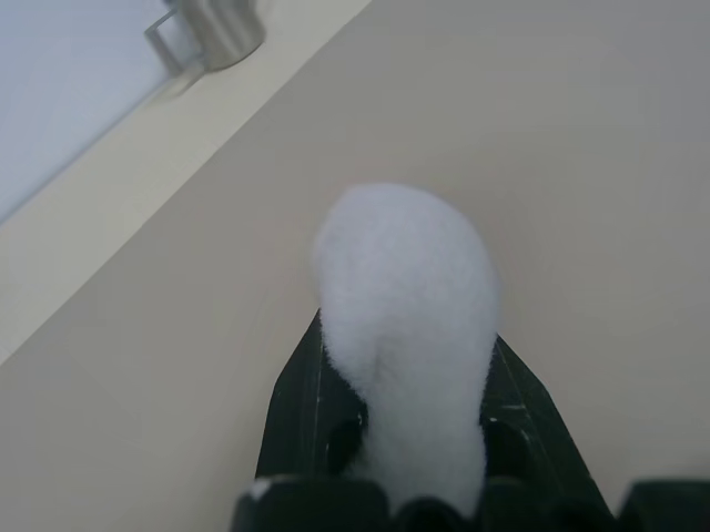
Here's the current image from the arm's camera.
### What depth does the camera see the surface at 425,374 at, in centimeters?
6.2 cm

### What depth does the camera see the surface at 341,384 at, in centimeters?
6.4 cm

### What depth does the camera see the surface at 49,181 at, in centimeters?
50.3 cm

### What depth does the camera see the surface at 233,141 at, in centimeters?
37.8 cm

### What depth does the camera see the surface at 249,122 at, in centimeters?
38.9 cm

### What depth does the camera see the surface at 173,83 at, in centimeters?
53.9 cm

